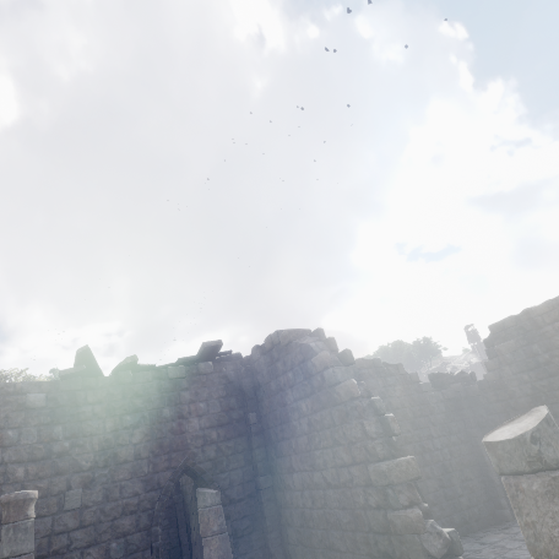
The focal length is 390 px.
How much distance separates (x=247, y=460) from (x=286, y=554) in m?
2.56

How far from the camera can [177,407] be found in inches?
446

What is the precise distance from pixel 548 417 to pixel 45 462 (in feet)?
34.5

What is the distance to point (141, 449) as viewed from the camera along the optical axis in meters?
10.3

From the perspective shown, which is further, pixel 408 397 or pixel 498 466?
pixel 408 397

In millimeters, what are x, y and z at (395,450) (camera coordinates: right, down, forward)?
(2276, 3491, 7986)

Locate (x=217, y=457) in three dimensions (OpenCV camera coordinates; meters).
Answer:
(-1.86, 5.28, 11.17)

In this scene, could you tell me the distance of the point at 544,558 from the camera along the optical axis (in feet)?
8.66

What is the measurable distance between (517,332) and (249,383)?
10163 millimetres

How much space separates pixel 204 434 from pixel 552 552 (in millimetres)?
10006

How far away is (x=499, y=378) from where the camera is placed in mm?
15690

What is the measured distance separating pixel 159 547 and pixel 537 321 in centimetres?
1413

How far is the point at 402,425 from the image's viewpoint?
14970 millimetres

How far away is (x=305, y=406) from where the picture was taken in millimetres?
9892

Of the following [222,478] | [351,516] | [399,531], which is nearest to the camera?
[399,531]

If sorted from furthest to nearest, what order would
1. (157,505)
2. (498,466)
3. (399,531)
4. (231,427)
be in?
1. (231,427)
2. (157,505)
3. (399,531)
4. (498,466)

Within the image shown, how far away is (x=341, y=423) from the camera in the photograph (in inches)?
341

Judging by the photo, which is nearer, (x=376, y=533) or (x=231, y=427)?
(x=376, y=533)

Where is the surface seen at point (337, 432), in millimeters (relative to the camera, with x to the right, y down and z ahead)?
(1242, 3451, 8739)

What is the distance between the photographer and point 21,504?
6.28 meters

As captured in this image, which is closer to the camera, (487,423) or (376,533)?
(376,533)

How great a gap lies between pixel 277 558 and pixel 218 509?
3.88m

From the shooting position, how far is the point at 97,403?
1037cm
